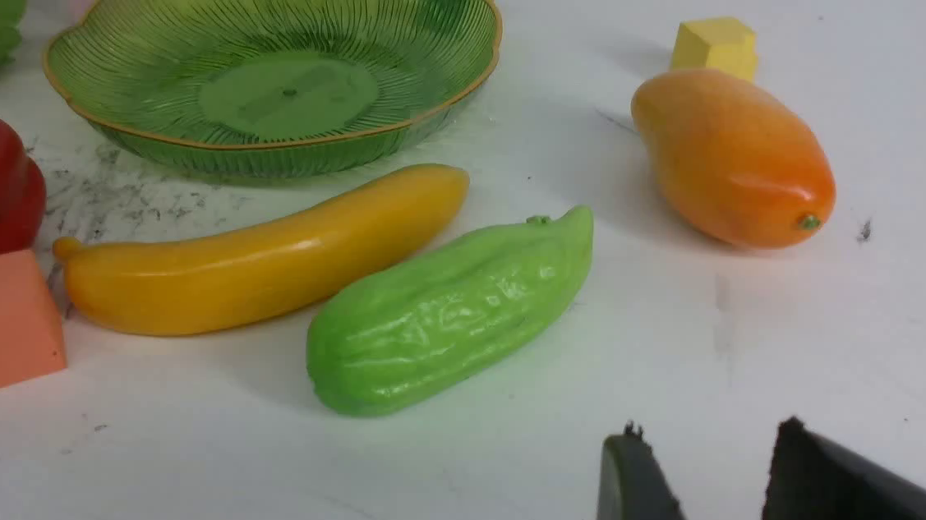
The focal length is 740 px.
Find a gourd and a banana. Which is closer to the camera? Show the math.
Gourd: pixel (453, 311), depth: about 25.0 cm
Banana: pixel (264, 255), depth: about 28.6 cm
Comparison: 25.0 < 28.6
Closer: gourd
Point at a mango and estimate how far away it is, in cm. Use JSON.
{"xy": [731, 156], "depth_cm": 30.6}
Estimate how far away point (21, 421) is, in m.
0.268
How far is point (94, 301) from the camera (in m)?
0.288
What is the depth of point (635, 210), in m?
0.354
